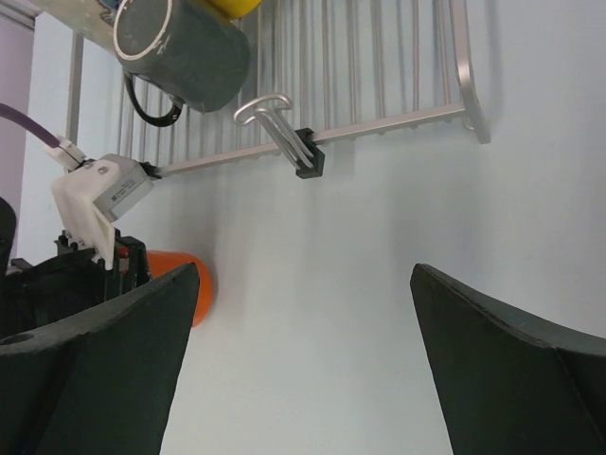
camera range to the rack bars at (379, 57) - 12.9 inches
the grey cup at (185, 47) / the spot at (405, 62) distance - 7.2 inches
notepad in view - no
